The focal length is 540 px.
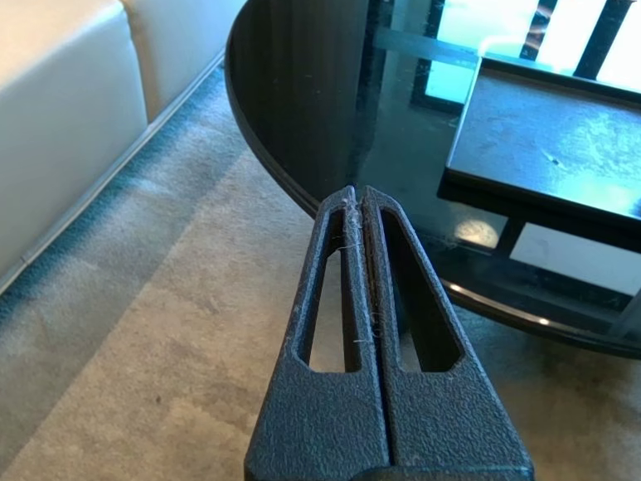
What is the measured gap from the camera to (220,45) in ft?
4.168

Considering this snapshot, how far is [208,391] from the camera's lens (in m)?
0.858

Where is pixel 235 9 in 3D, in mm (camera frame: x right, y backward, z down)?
(-203, -1272, -544)

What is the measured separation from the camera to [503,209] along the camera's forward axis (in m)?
0.537

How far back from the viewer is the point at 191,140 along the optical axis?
1.290m

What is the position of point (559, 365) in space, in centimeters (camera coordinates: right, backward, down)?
(39.9, -91.4, 20.9)

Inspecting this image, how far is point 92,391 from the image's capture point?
851 millimetres

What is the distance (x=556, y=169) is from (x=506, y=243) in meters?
0.127

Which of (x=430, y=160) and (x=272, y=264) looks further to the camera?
(x=272, y=264)

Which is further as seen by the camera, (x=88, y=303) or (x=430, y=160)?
(x=88, y=303)

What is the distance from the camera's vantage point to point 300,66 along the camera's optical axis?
69.5 cm

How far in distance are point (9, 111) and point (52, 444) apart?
47.8cm

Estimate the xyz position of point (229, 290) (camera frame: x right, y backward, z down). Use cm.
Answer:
(-16.8, -99.3, 9.3)

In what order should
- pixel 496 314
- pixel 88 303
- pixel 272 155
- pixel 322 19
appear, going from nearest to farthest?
pixel 496 314 → pixel 272 155 → pixel 322 19 → pixel 88 303

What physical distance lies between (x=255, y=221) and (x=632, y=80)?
69.4 centimetres

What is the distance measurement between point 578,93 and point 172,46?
75.9 centimetres

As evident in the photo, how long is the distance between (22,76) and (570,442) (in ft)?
3.103

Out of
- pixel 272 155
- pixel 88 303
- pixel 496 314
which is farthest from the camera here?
pixel 88 303

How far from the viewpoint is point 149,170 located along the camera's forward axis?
3.986 ft

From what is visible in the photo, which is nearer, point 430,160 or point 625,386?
point 430,160

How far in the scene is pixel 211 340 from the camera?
922mm

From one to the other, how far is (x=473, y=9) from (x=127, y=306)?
2.500ft

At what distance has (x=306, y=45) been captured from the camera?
2.400 ft
